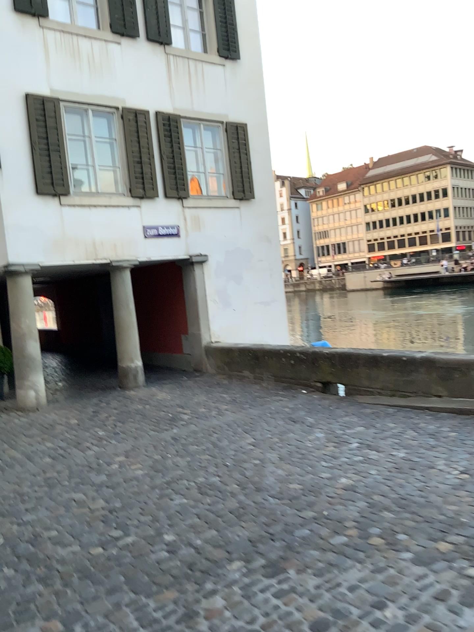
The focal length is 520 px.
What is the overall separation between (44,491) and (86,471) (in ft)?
1.54

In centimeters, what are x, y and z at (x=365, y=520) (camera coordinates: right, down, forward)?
(81, 132, 327)

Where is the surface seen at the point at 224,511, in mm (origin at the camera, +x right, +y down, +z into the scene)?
(-77, 1385, 3596)

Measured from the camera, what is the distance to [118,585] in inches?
109

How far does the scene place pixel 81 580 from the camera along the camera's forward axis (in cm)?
285

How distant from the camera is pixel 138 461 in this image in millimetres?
4832

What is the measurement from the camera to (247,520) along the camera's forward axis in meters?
3.41

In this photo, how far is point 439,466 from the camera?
4.12m

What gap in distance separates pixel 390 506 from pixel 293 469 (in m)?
1.01

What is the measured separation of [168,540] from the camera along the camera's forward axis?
3.22 meters

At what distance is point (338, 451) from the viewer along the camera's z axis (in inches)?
183

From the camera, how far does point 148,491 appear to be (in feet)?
13.5

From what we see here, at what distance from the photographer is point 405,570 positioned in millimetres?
2670

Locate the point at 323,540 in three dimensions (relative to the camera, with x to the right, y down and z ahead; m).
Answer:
(0.51, 1.35, 3.06)
